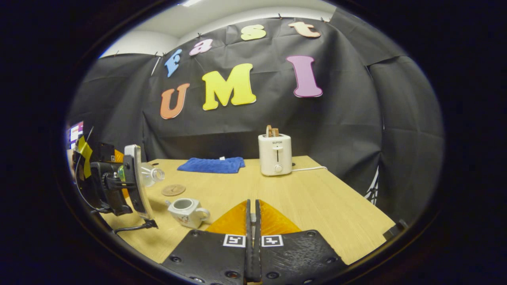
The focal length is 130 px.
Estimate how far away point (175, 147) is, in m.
0.82
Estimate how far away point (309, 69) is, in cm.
51.4
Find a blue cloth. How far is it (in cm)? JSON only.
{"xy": [229, 165], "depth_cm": 61.8}
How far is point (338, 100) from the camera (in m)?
0.53
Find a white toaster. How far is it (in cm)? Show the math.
Position in the image: (275, 147)
Endpoints: (259, 155), (291, 154)
Span in pixels = sqrt((291 - 259)^2 + (155 - 154)^2) = 32 px
True span ≈ 12.1 cm
Depth = focal length * true span / span in pixels = 130 * 12.1 / 32 = 49.2 cm
